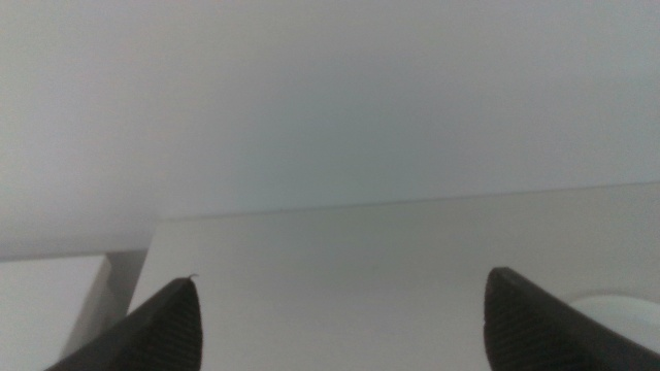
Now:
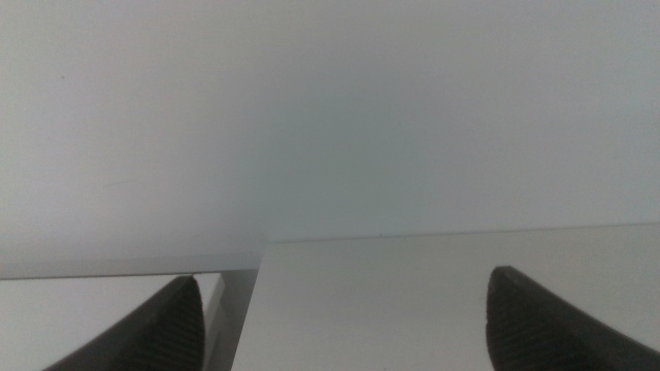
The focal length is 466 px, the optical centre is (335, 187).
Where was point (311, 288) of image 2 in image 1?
[204, 265]
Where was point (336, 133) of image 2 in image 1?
[224, 103]
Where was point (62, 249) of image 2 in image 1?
out of view
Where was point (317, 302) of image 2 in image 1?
[209, 280]
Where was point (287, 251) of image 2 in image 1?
[179, 229]
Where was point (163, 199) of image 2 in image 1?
[34, 177]
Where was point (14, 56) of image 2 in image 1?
out of view
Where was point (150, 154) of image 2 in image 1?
[12, 126]
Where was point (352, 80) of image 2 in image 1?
[236, 47]
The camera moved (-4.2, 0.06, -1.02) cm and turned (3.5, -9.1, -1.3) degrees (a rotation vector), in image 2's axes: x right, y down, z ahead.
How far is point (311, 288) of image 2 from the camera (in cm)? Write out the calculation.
Same point in image 1: (204, 265)
Lens distortion: small
With the camera's turn undone = (204, 265) rotated by (-3.5, 9.1, 1.3) degrees = (278, 290)
Parallax in x = 278 − 311 = -33 px
Pixels from centre = 278 − 335 = -57 px
Depth = (focal length × move right − pixels from centre × move ahead) / parallax = (466 × (-4.2) − (-57) × (-1.02)) / (-33) = (-1957.2 − 58.14) / (-33) = -2015.34 / (-33) = 61.1 cm
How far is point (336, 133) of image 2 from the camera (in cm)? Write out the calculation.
Same point in image 1: (224, 103)
Lens distortion: small
With the camera's turn undone = (224, 103) rotated by (-3.5, 9.1, 1.3) degrees = (302, 132)
Parallax in x = 302 − 336 = -34 px
Pixels from centre = 302 − 335 = -33 px
Depth = (focal length × move right − pixels from centre × move ahead) / parallax = (466 × (-4.2) − (-33) × (-1.02)) / (-34) = (-1957.2 − 33.66) / (-34) = -1990.86 / (-34) = 58.6 cm
